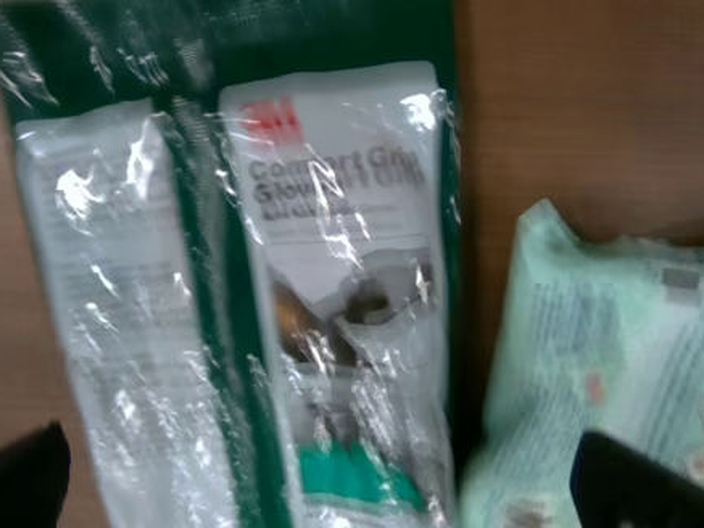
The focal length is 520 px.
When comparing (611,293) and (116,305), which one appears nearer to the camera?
(611,293)

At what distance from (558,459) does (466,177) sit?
3.63 inches

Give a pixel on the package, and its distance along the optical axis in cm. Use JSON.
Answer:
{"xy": [294, 264], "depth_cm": 16.0}

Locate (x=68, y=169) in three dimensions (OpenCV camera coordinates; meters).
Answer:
(-0.094, -0.031, 0.167)

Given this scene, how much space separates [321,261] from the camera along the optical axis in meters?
0.16

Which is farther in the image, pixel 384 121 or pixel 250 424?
pixel 250 424

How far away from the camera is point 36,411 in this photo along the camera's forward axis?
0.19m

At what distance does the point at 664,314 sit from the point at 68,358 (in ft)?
0.64

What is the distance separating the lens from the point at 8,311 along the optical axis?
17.9 cm

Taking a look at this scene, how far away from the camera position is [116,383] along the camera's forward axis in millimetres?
186

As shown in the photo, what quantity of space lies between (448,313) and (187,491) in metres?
0.12

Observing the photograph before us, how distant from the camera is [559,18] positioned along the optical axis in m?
0.16

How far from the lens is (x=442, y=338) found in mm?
161

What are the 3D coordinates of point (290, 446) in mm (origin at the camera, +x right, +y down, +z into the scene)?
(-21, 62, 175)

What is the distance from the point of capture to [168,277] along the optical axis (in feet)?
0.57

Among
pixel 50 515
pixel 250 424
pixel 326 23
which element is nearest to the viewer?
pixel 50 515

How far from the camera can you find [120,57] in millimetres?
154

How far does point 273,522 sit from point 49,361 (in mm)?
100
